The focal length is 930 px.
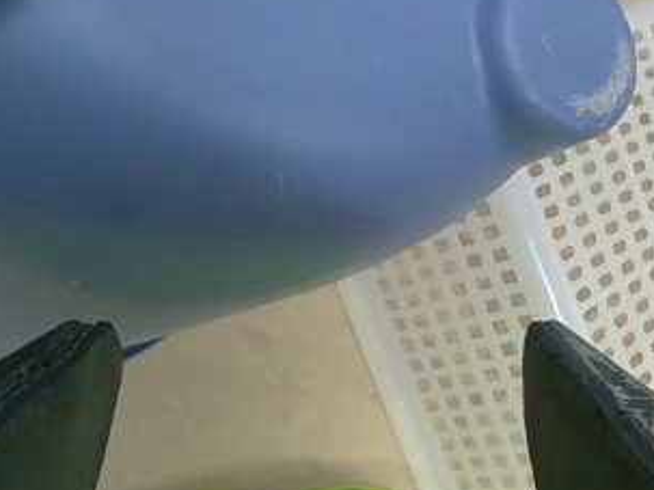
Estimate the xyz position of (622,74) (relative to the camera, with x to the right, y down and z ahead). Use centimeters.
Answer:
(5.6, -3.2, 17.2)

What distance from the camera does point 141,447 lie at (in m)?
0.40

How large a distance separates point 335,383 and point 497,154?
29.0 centimetres

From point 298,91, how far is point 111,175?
0.03m

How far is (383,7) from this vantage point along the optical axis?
0.15 meters

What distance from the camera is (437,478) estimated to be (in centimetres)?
46.4

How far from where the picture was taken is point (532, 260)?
0.39 m

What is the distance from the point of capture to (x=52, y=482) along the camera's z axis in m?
0.12

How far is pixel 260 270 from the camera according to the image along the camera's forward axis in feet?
0.57

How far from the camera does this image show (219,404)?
1.371 feet

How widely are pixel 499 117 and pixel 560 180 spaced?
0.25 metres

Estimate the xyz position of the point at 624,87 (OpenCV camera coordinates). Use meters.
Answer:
(0.056, -0.030, 0.172)

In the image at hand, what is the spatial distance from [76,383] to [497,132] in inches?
3.37

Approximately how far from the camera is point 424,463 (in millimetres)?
464

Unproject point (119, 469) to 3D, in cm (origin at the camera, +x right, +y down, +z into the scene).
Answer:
(-8.5, 9.2, 39.3)

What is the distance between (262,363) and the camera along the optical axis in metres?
0.43

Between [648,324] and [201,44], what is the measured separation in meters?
0.33
